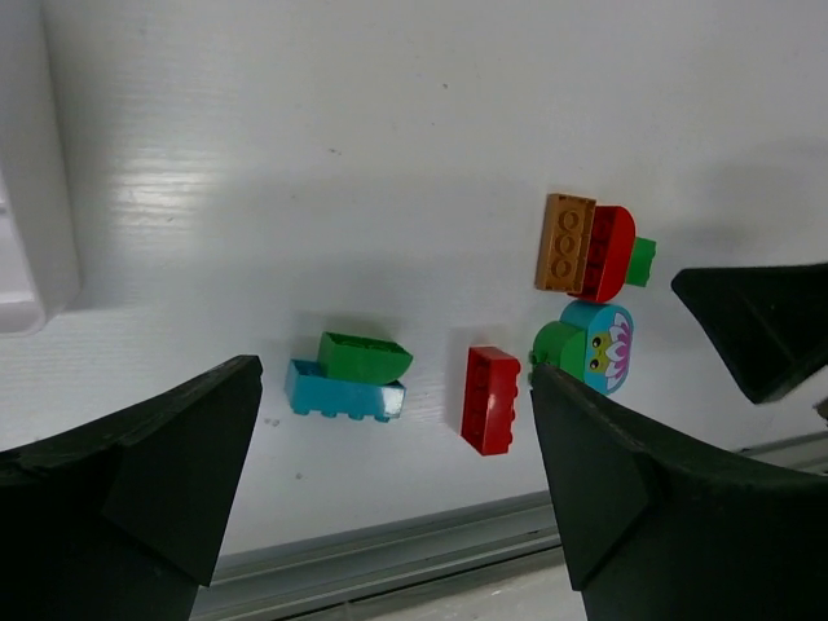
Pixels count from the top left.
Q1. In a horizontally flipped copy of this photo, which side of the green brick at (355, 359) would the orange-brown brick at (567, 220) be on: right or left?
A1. Left.

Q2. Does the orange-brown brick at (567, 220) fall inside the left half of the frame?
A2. No.

